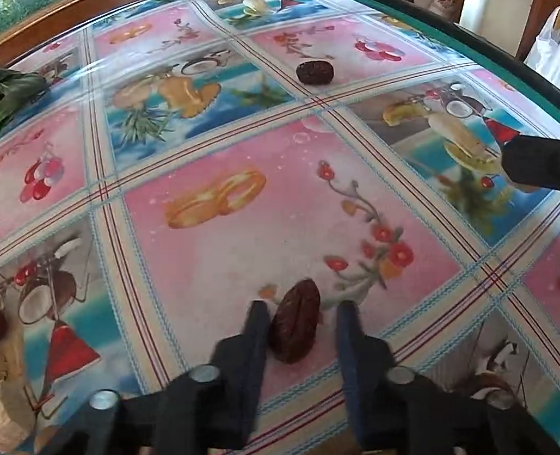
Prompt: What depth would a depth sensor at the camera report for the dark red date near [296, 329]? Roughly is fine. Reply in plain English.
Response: The camera is separated from the dark red date near [296, 329] by 11 cm.

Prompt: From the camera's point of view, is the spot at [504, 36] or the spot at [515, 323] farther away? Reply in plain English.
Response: Comparing the spot at [504, 36] and the spot at [515, 323], the more distant object is the spot at [504, 36].

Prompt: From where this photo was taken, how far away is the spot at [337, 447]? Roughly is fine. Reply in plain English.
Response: Along the camera's viewing axis, the spot at [337, 447] is 9 cm out.

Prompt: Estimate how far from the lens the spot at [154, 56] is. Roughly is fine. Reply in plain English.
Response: The spot at [154, 56] appears at a camera distance of 26 cm.

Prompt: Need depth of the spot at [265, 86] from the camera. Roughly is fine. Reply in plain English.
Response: The camera sees the spot at [265, 86] at a depth of 22 cm.

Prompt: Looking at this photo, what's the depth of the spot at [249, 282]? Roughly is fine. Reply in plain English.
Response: The z-distance from the camera to the spot at [249, 282] is 13 cm.

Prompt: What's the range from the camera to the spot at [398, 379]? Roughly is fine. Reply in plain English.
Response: The range from the camera to the spot at [398, 379] is 7 cm.

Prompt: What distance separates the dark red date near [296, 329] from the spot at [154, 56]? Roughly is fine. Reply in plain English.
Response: A string stretched from the dark red date near [296, 329] to the spot at [154, 56] would measure 27 cm.

